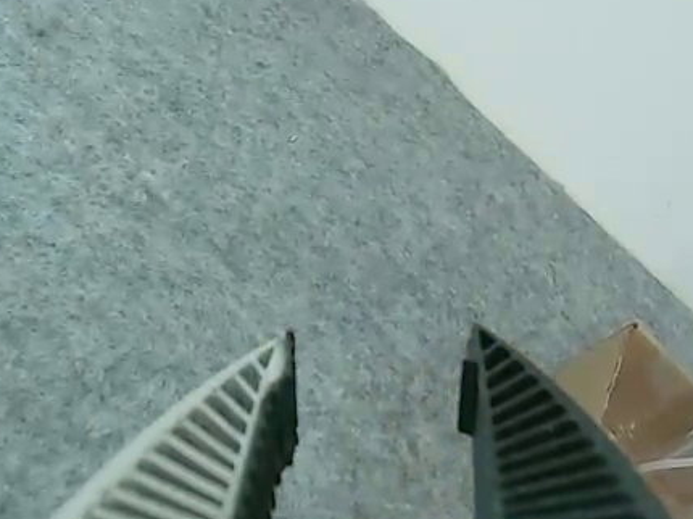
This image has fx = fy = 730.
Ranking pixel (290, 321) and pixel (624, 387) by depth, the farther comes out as pixel (624, 387).
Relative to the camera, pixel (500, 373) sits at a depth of 12 cm.
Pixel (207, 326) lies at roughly 25 cm from the camera.
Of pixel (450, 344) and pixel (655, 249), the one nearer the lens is pixel (450, 344).
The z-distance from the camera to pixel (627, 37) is 44 cm.
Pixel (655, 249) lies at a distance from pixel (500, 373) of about 42 cm.
